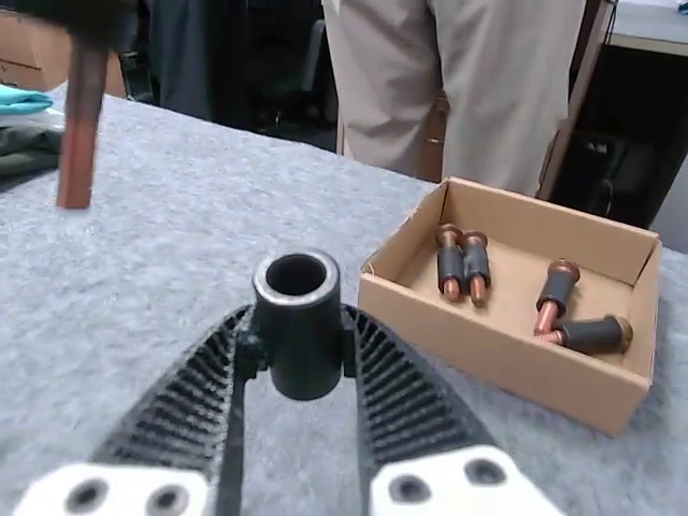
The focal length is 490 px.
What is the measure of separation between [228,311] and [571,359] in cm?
20.0

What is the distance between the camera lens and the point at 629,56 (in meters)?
1.236

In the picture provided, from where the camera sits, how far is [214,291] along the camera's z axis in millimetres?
331

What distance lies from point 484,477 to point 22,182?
49.0 cm

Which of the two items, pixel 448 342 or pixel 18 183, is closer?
pixel 448 342

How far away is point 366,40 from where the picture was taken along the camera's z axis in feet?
2.119

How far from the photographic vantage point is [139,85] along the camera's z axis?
2083 millimetres

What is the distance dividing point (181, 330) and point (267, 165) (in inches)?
9.12

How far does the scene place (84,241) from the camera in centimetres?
37.4

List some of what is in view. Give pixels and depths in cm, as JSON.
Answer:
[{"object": "sleeve", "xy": [297, 305], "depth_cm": 10.4}]

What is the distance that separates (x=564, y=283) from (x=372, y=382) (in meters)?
0.263

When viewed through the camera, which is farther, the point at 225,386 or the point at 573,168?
the point at 573,168

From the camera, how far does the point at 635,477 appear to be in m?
0.227

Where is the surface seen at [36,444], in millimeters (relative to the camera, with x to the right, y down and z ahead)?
(-146, 94, 235)

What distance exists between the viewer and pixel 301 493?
0.711 feet

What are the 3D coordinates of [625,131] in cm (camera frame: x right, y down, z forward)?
(78.7, -32.5, 134.6)

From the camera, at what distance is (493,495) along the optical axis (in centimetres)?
7.4

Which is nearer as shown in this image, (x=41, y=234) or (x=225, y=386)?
(x=225, y=386)
